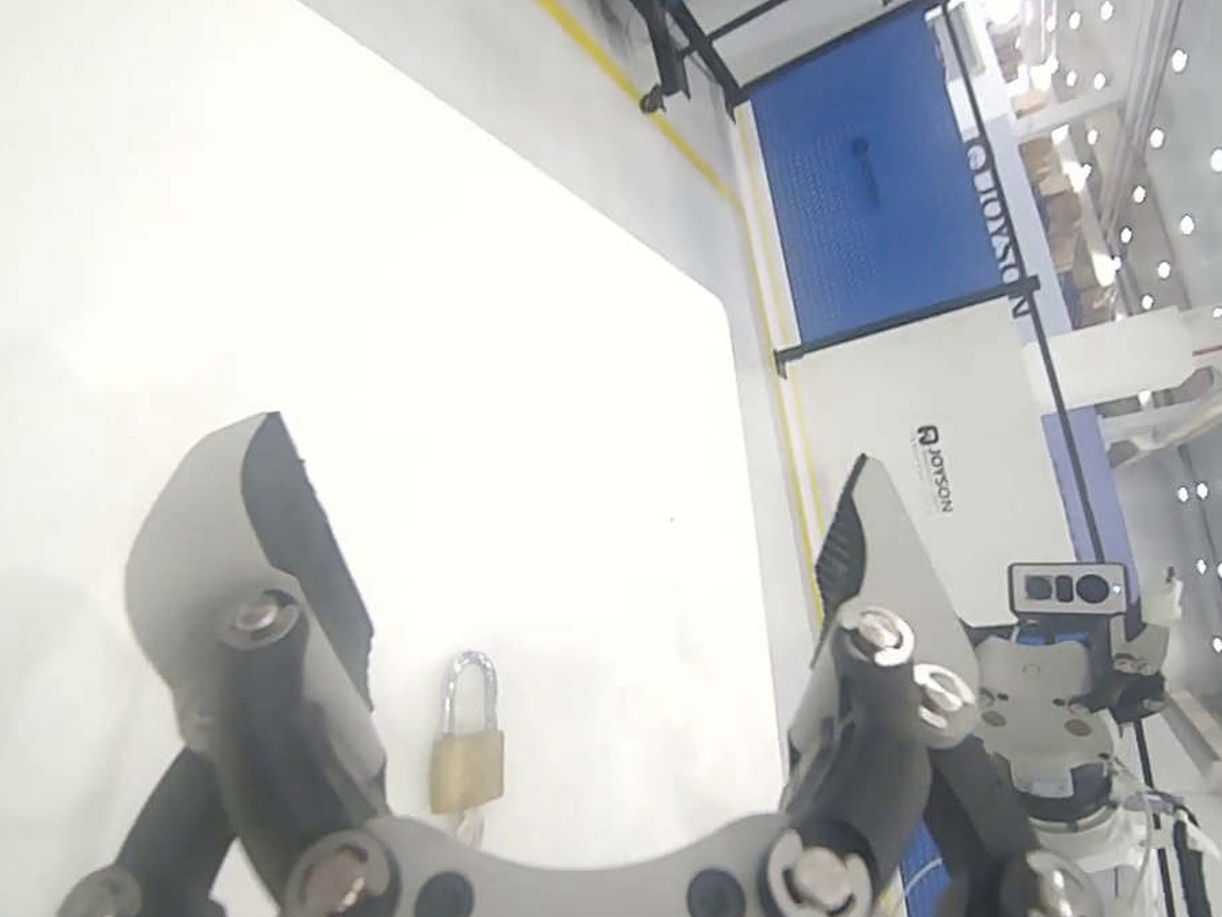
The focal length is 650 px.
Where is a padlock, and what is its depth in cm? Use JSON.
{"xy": [467, 769], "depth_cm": 33.2}
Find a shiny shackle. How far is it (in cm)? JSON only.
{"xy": [467, 659], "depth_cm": 34.8}
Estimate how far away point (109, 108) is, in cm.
24.3
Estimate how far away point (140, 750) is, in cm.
21.5
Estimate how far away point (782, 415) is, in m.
3.309
